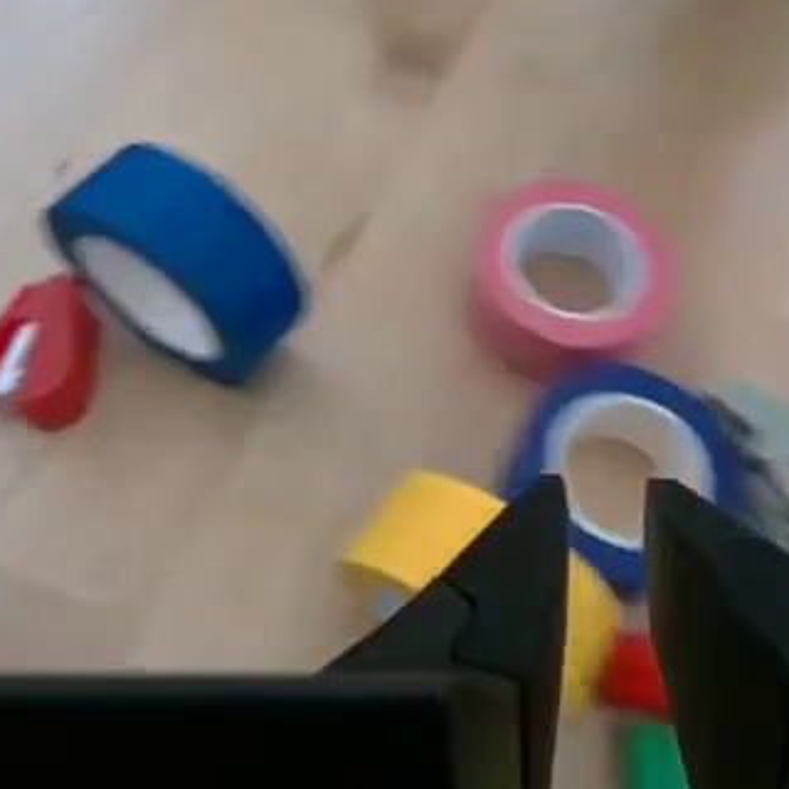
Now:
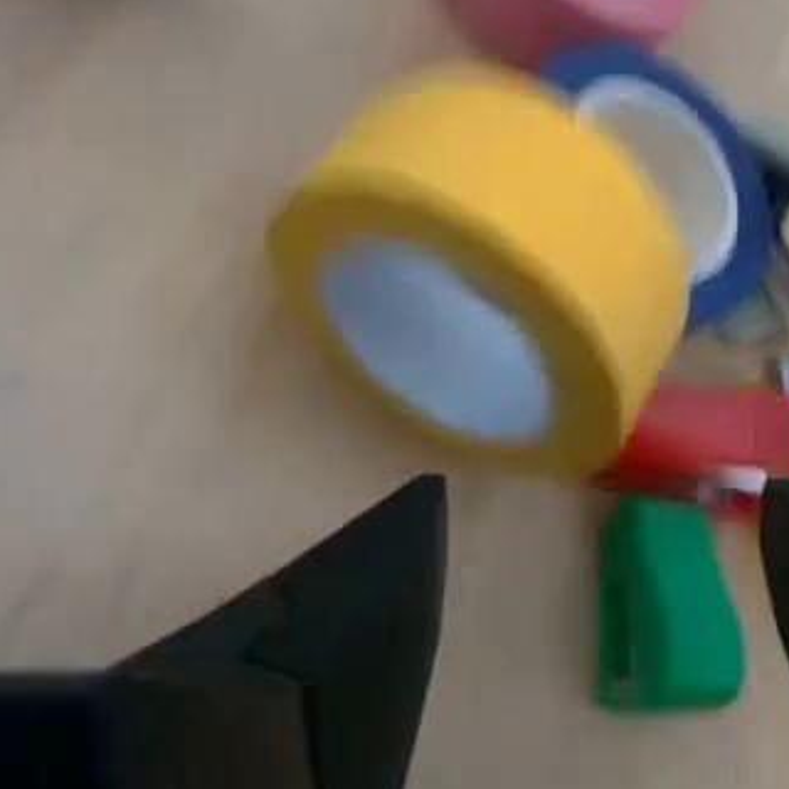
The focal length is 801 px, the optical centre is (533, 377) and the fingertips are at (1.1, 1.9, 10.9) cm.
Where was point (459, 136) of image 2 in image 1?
[418, 525]
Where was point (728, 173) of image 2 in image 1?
[698, 437]
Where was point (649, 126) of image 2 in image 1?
[631, 418]
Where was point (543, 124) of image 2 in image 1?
[468, 503]
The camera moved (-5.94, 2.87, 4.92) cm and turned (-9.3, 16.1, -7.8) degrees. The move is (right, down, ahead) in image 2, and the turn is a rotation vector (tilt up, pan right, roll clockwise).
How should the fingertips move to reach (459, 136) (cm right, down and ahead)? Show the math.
Same point in image 1: (418, 525)
Lens distortion: small
Without the rotation = (418, 525) rotated by (9.3, -16.1, 7.8) degrees = (164, 366)
Disparity in x = 164 - 459 = -295 px
Pixels from centre = 164 - 533 = -369 px
Depth = (focal length * move right - pixels from centre * move ahead) / disparity = (801 * (-5.94) - (-369) * 4.92) / (-295) = (-4757.94 - (-1815.48)) / (-295) = -2942.46 / (-295) = 10.0 cm
Right of the camera = (x - centre x) * depth / focal length = (459 - 533) * 10.0 / 801 = -0.9 cm
Down from the camera = (y - centre y) * depth / focal length = (136 - 377) * 10.0 / 801 = -3.0 cm
Offset = (right, down, depth) - fingertips = (-0.9, -3.0, 10.0) - (1.1, 1.9, 10.9) = (-2.0, -4.9, -0.9) cm
Would closing now pinch that exact spot? no
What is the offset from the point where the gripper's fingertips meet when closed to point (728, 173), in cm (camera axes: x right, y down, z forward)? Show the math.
Same point in image 1: (698, 437)
Lens distortion: small
Without the rotation = (698, 437) rotated by (9.3, -16.1, 7.8) degrees = (470, 313)
Disparity in x = 470 - 728 = -258 px
Pixels from centre = 470 - 533 = -63 px
Depth = (focal length * move right - pixels from centre * move ahead) / disparity = (801 * (-5.94) - (-63) * 4.92) / (-258) = (-4757.94 - (-309.96)) / (-258) = -4447.98 / (-258) = 17.2 cm
Right of the camera = (x - centre x) * depth / focal length = (728 - 533) * 17.2 / 801 = 4.2 cm
Down from the camera = (y - centre y) * depth / focal length = (173 - 377) * 17.2 / 801 = -4.4 cm
Offset = (right, down, depth) - fingertips = (4.2, -4.4, 17.2) - (1.1, 1.9, 10.9) = (3.1, -6.3, 6.3) cm
Would closing now pinch that exact spot? no
